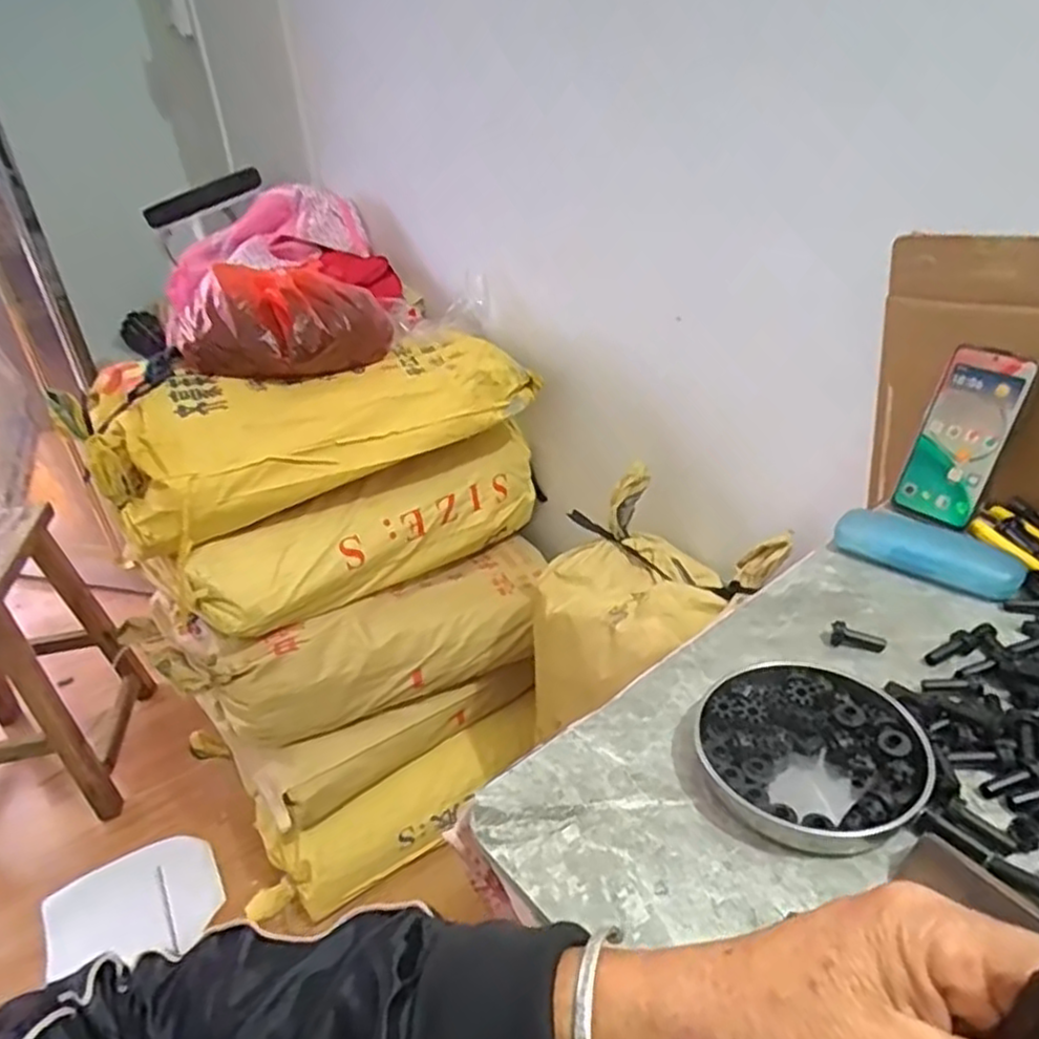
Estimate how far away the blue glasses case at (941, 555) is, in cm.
65.0
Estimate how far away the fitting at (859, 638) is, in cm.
58.1
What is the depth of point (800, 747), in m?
0.470
